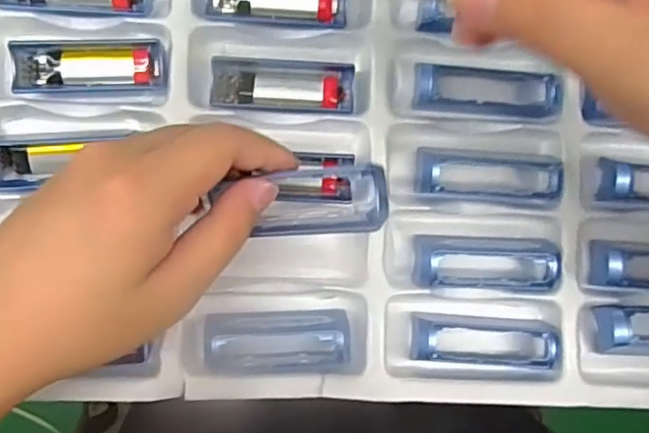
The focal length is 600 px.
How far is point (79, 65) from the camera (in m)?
0.321
